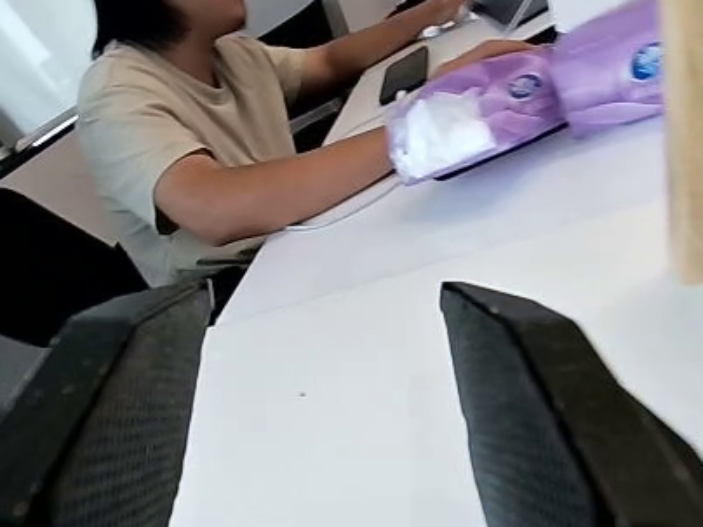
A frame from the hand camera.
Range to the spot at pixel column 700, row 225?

Depth: 22.8 cm.

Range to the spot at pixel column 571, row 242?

Depth: 32.3 cm.

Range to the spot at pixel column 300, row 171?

Depth: 56.1 cm.

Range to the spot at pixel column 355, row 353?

Depth: 34.0 cm.

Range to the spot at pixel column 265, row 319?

Depth: 44.1 cm.

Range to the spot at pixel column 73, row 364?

Depth: 6.2 cm.

